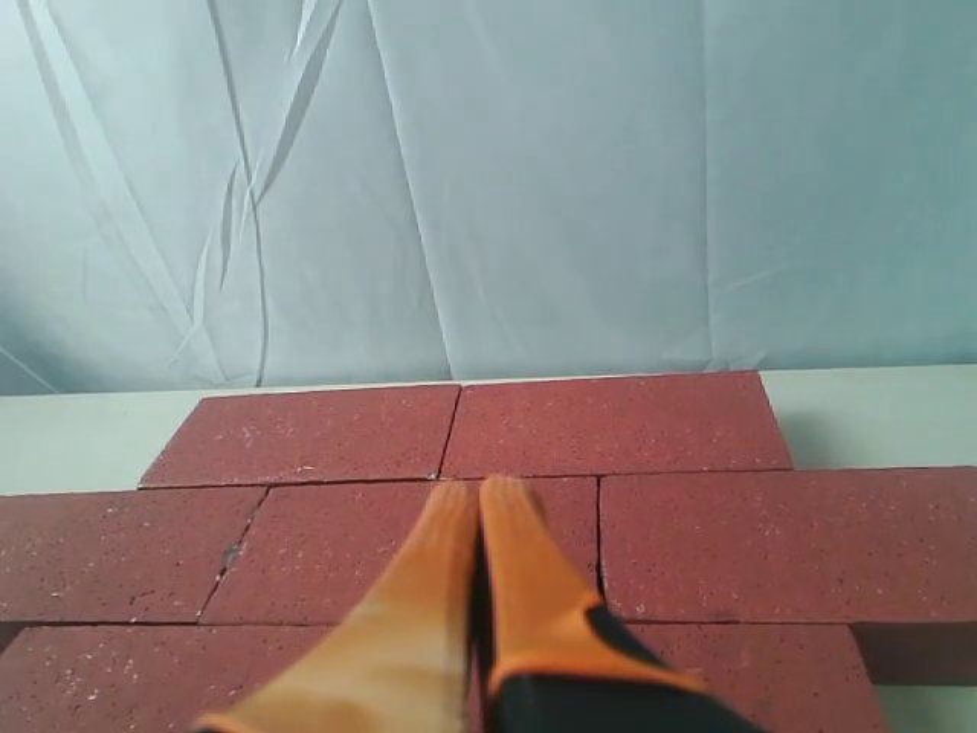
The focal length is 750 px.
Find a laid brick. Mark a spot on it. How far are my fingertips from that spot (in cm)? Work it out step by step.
Where the fingertips would meet: at (482, 535), depth: about 12.0 cm
Laid brick: at (338, 434), depth: about 59.7 cm
Ahead = object depth - fingertip depth = 59.7 - 12.0 = 47.7 cm
Right of the fingertips: about -11.7 cm
Down from the fingertips: about 4.7 cm
Total distance = sqrt(ahead^2 + right^2 + down^2) = sqrt(47.7^2 + (-11.7)^2 + 4.7^2) = 49.3 cm
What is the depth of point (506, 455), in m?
0.545
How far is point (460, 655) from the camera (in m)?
0.071
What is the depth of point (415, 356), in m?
0.744
